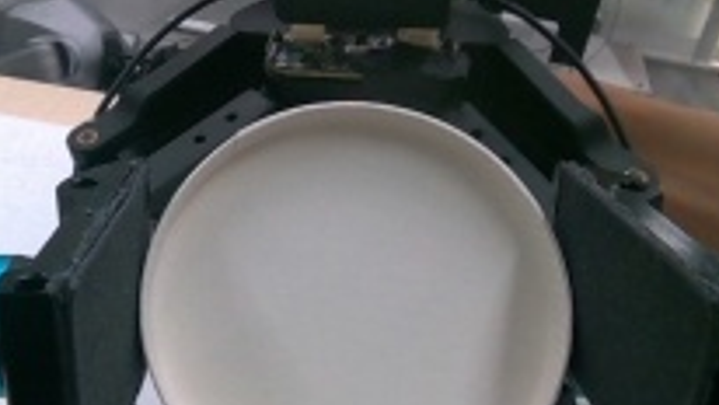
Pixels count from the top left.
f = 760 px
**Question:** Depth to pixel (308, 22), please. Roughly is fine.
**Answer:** approximately 19 centimetres

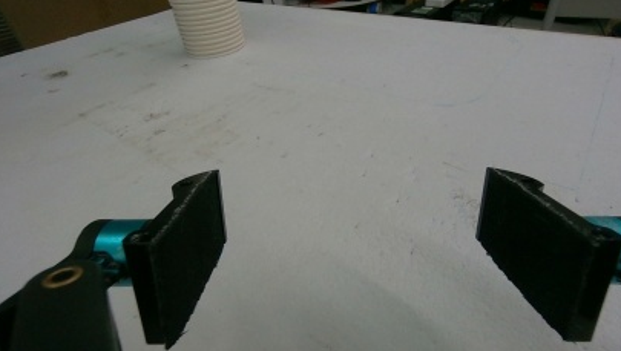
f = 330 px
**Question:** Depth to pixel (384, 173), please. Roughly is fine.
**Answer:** approximately 19 centimetres

